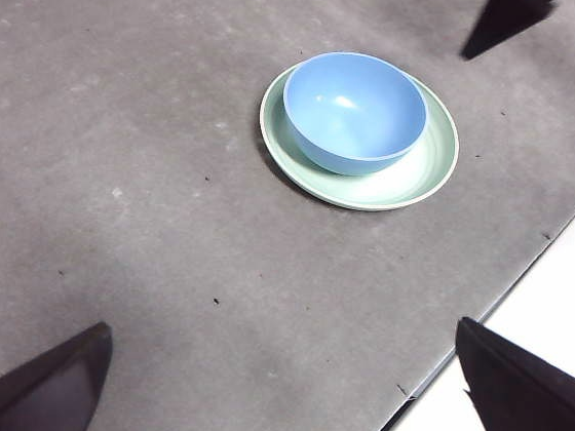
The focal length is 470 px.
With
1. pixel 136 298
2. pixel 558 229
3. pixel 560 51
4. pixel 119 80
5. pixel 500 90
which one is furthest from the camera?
pixel 560 51

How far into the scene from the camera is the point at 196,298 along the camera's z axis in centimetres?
37.2

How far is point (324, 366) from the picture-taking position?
357mm

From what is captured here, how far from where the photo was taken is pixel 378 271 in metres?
0.41

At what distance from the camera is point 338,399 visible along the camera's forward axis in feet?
1.13

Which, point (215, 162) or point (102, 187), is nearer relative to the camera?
point (102, 187)

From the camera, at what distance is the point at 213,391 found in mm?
337

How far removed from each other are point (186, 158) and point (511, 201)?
0.32m

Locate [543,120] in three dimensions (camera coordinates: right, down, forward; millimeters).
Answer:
(292, -108, 537)

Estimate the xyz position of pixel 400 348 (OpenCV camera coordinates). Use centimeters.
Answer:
(9.0, 10.6, 37.1)

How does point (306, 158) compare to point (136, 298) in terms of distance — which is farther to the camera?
point (306, 158)

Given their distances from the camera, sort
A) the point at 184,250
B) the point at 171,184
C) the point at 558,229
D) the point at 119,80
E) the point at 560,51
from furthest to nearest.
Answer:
the point at 560,51
the point at 119,80
the point at 558,229
the point at 171,184
the point at 184,250

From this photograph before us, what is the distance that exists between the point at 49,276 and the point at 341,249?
9.43 inches

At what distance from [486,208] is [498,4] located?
18.3 centimetres

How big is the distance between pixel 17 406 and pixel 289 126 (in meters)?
0.37

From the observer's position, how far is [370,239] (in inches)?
16.65

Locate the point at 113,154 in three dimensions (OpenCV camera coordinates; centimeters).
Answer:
(-16.2, -5.7, 43.6)

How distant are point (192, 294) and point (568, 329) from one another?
0.32 m

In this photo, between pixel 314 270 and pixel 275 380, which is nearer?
pixel 275 380

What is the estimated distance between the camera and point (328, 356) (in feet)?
1.18

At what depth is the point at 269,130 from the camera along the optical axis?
45.8 centimetres

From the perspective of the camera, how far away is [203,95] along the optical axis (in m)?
0.49

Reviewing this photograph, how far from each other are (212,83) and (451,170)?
0.26 meters
